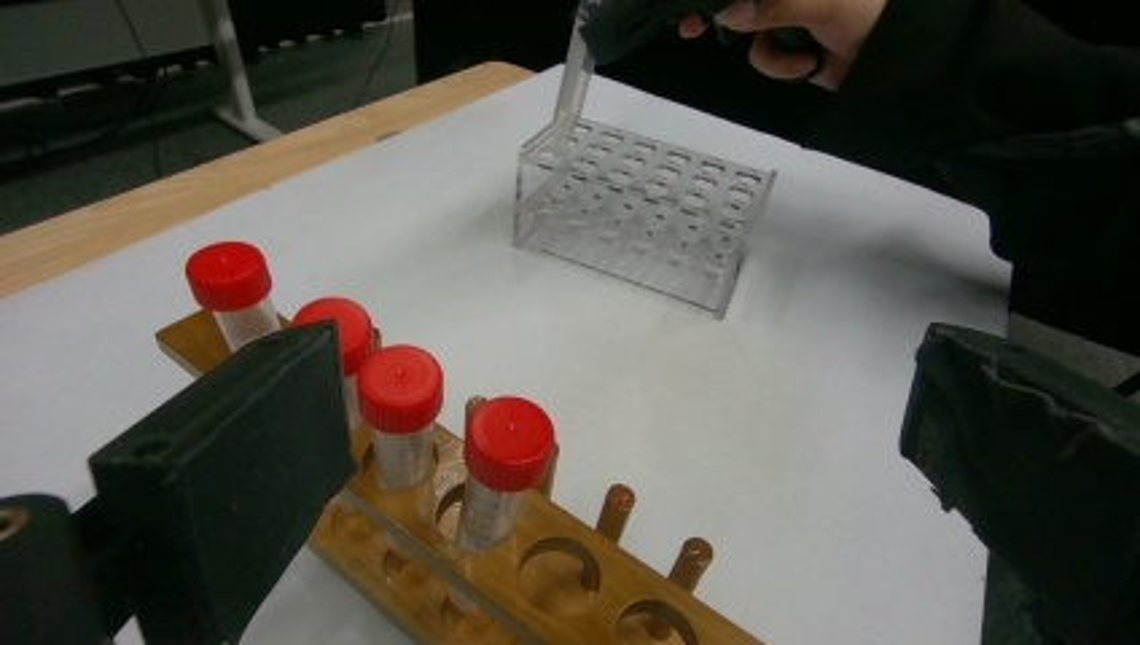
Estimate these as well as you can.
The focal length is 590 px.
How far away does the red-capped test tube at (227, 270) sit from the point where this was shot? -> ~16.6cm
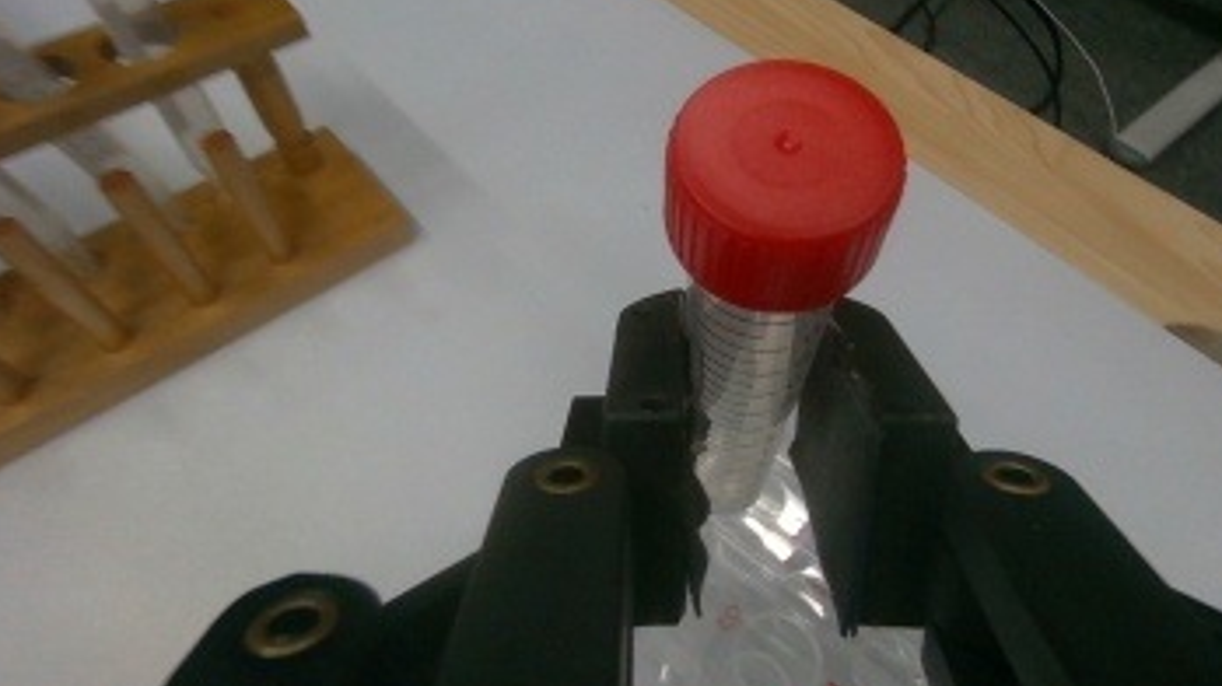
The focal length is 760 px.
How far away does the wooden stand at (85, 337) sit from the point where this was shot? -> ~25.3cm
